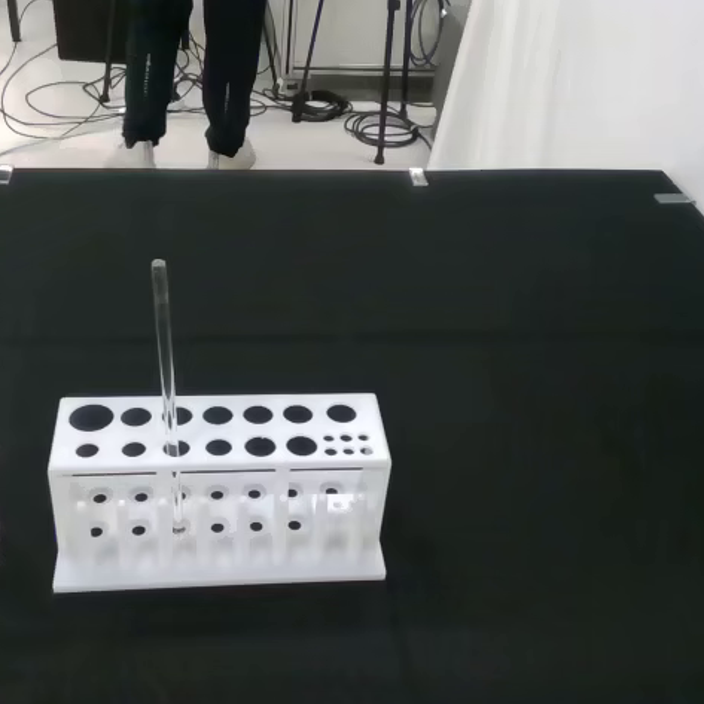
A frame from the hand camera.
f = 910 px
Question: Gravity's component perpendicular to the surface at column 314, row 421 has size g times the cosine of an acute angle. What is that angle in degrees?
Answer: roughly 1 degree

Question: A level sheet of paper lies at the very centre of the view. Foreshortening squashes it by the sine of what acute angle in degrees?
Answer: roughly 38 degrees

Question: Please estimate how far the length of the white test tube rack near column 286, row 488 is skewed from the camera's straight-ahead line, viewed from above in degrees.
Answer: roughly 78 degrees

